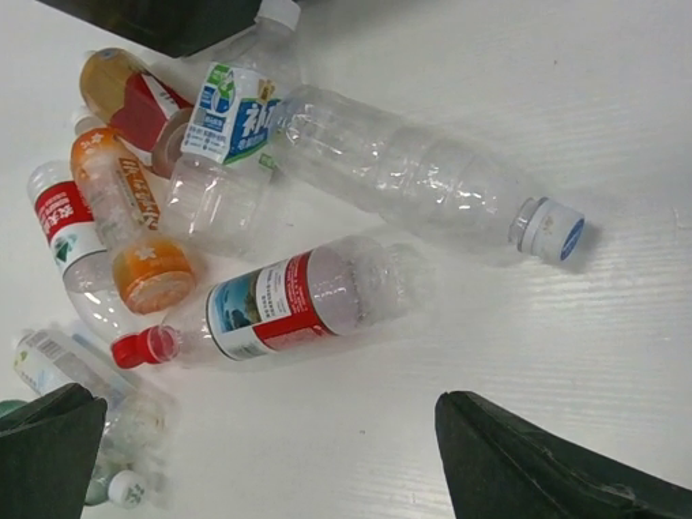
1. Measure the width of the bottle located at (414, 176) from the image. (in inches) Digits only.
2.5
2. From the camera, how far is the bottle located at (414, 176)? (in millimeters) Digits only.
382
